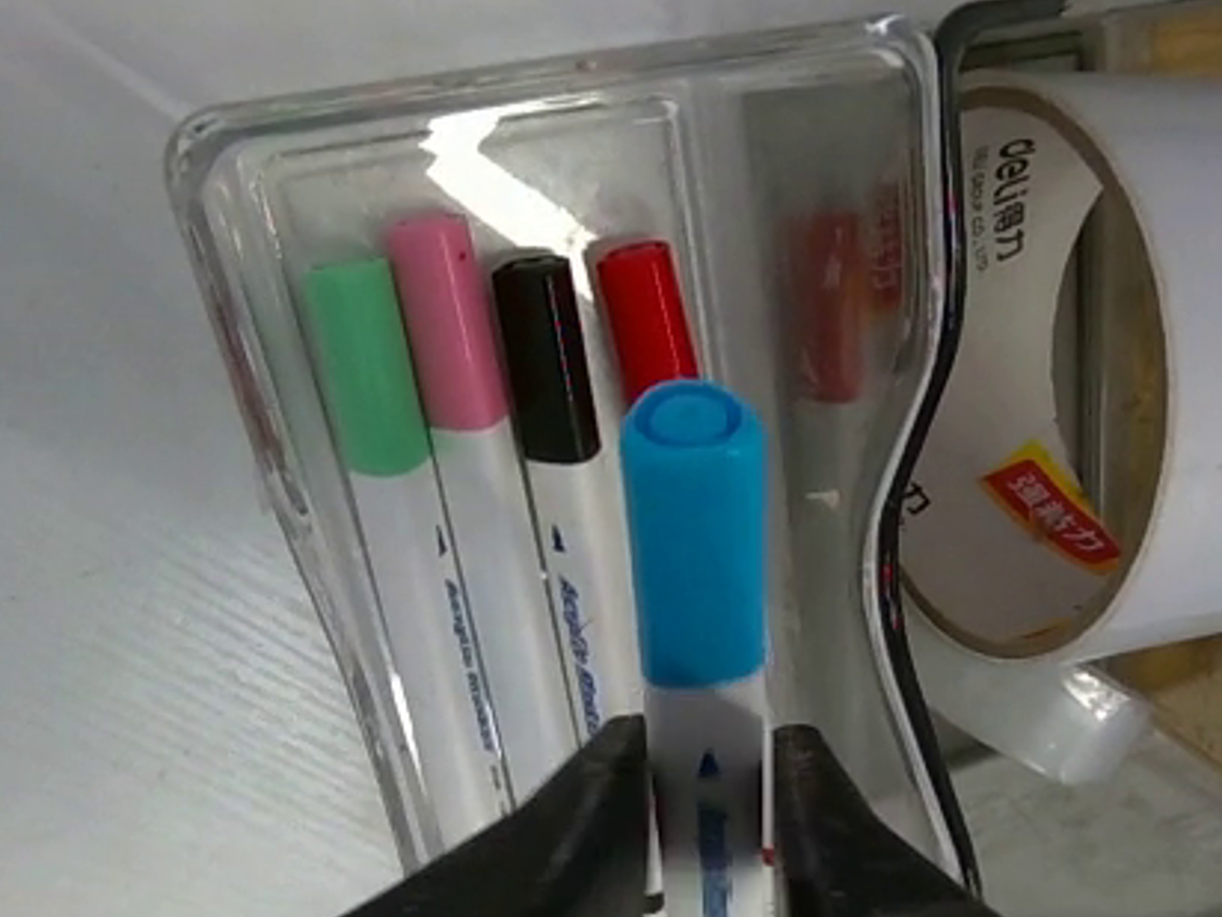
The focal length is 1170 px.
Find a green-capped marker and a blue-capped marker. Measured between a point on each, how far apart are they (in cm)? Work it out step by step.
Green-capped marker: at (369, 384), depth ≈ 16.8 cm
Blue-capped marker: at (692, 434), depth ≈ 11.1 cm
Offset in the image plane ≈ 5.2 cm
Depth offset = 16.8 − 11.1 = 5.7 cm
Total distance = √(offset in the image plane² + depth offset²) = √(5.2² + 5.7²) = 7.7 cm
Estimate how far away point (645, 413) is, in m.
0.111
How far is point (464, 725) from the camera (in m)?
0.207
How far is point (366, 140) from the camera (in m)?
0.165
